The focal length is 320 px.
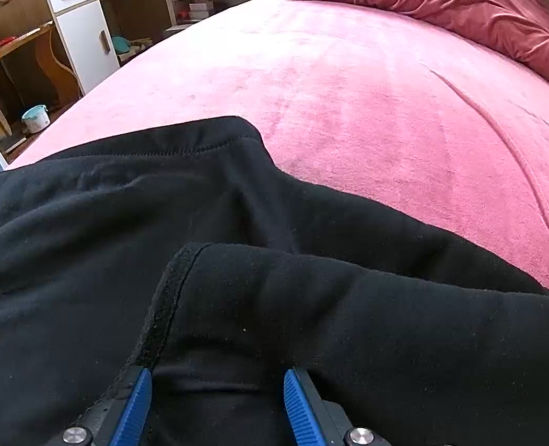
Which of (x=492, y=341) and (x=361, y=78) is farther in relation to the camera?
(x=361, y=78)

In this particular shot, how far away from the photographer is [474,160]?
0.821ft

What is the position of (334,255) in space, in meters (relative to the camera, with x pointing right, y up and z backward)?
(0.029, -0.015, -0.155)

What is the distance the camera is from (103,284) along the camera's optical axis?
14.4cm

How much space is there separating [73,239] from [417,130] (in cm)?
28.6

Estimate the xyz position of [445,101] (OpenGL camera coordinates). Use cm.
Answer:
(21.0, 15.6, -33.4)

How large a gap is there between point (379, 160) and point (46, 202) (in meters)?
0.23

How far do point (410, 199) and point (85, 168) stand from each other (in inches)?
8.43

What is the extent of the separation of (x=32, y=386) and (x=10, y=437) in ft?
0.10

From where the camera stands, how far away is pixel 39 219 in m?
0.16

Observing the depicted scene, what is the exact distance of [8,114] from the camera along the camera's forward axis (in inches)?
41.59

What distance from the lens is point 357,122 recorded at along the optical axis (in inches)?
10.62

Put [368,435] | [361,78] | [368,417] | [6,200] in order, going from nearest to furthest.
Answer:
[368,435] < [368,417] < [6,200] < [361,78]

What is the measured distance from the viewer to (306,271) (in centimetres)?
12.7

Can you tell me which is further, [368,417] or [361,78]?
[361,78]

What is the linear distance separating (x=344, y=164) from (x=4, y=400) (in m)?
0.25

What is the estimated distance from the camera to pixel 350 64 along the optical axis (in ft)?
1.25

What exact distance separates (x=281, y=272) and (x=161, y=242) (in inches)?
2.79

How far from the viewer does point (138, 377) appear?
0.09 meters

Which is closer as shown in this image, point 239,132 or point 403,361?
point 403,361

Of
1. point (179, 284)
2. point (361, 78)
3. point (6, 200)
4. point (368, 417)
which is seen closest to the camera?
point (368, 417)

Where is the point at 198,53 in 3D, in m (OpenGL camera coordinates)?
(-0.100, 0.261, -0.432)

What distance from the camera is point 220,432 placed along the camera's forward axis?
0.11m
